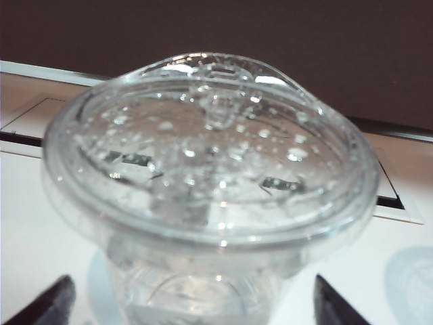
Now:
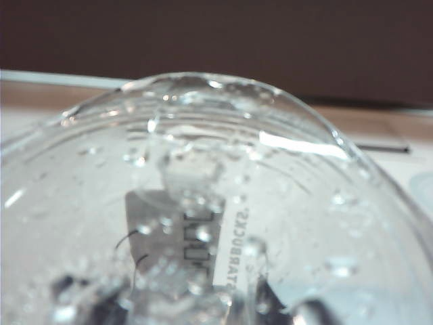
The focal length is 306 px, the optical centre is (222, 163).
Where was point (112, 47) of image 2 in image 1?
[17, 18]
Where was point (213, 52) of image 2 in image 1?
[149, 33]
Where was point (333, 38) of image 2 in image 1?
[314, 25]
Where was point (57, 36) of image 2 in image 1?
out of view
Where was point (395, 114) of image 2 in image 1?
[398, 138]
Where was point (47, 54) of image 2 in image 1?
out of view
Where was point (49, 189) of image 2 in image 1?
out of view
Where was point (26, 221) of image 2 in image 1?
out of view
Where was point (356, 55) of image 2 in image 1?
[348, 52]
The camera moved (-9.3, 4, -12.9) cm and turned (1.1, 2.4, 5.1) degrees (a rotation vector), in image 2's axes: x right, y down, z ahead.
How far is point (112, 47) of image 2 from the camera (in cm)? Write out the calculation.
In image 1: (17, 18)
Lens distortion: small
Corrected for the turn = (17, 18) rotated by (-1.1, -2.4, -5.1) degrees = (-13, 41)
Disparity in x = -13 - 112 = -125 px
Pixels from centre = -13 - 222 = -235 px
Depth = (focal length * move right - pixels from centre * move ahead) / disparity = (306 * (-9.3) - (-235) * (-12.9)) / (-125) = (-2845.8 - 3031.5) / (-125) = -5877.3 / (-125) = 47.0 cm
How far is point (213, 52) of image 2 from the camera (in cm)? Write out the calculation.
In image 1: (149, 33)
Lens distortion: small
Corrected for the turn = (149, 33) rotated by (-1.1, -2.4, -5.1) degrees = (125, 46)
Disparity in x = 125 - 213 = -88 px
Pixels from centre = 125 - 222 = -97 px
Depth = (focal length * move right - pixels from centre * move ahead) / disparity = (306 * (-9.3) - (-97) * (-12.9)) / (-88) = (-2845.8 - 1251.3) / (-88) = -4097.1 / (-88) = 46.6 cm
